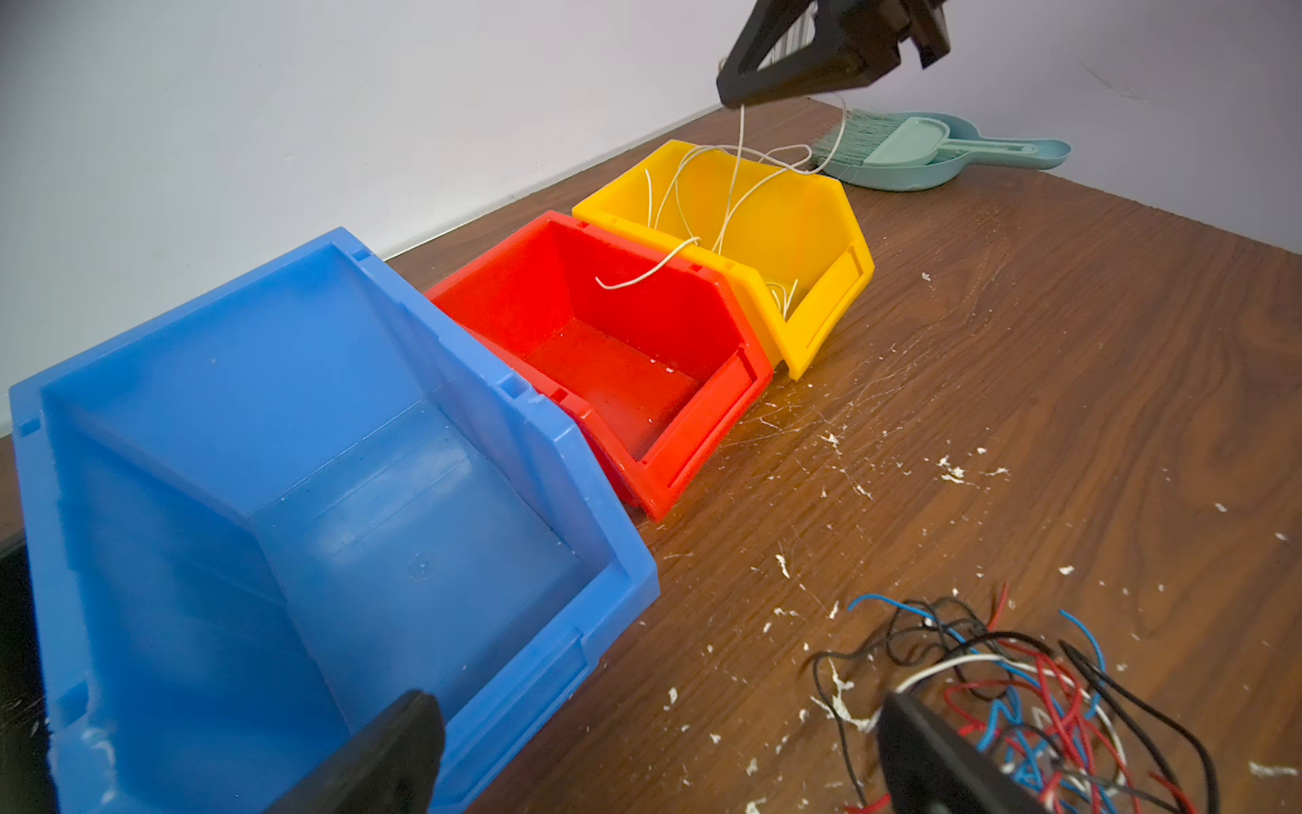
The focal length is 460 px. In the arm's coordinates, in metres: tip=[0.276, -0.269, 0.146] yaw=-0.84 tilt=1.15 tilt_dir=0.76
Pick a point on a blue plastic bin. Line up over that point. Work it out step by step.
Blue plastic bin: pixel (352, 494)
Spot straight below the gripper: (669, 774)
Offset right in the image ≈ -0.195 m
Offset up in the image ≈ 0.136 m
Image right, in the arm's axes = (cos(yaw), sin(yaw)) = (cos(-0.84), sin(-0.84)) = (0.667, -0.745)
Image up, in the arm's axes = (-sin(yaw), cos(yaw)) = (0.745, 0.667)
Move = offset right * image right + offset up * image up = -0.195 * (0.667, -0.745) + 0.136 * (0.745, 0.667) = (-0.029, 0.236) m
Target = tip + move = (0.276, -0.269) + (-0.029, 0.236) = (0.247, -0.033) m
Distance to move = sqrt((-0.029)^2 + 0.236^2) = 0.238 m
Lined up already (within 0.02 m)? 0.238 >= 0.02, so no
